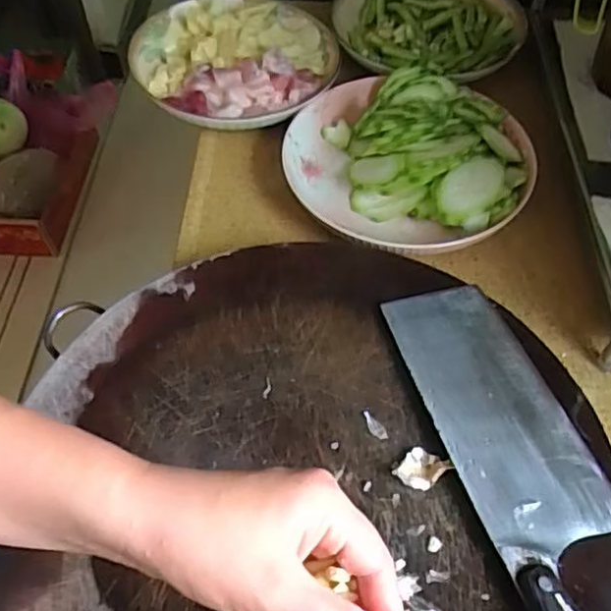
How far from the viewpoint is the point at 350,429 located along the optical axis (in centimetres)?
39.6

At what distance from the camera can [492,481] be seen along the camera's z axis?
14.30 inches

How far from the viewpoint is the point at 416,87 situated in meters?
0.574

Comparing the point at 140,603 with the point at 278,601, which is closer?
the point at 278,601

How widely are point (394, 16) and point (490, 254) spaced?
1.040 feet

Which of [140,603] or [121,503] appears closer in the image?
[121,503]

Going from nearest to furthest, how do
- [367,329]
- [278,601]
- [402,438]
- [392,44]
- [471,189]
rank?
[278,601] → [402,438] → [367,329] → [471,189] → [392,44]

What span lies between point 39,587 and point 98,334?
6.22 inches

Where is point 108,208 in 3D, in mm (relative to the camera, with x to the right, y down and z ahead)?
(-537, -264, 1790)

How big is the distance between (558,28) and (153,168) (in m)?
1.387

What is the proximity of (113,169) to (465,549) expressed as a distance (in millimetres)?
1623

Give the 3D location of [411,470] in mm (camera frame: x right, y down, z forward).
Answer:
(62, 96, 375)

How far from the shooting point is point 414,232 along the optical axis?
0.529 m

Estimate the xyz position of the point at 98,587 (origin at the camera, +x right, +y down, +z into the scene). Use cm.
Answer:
(-10.9, 14.9, 34.4)

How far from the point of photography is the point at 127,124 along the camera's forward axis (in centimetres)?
178.1

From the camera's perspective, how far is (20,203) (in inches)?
54.67

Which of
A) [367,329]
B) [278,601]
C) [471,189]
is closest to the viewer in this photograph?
[278,601]

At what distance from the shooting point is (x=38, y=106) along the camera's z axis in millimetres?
1499

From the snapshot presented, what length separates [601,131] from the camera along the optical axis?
57.6cm

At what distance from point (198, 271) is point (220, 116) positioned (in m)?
0.186

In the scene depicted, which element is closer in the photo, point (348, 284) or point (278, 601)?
point (278, 601)

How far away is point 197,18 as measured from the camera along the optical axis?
0.647m

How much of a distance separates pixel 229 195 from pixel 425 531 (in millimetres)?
338
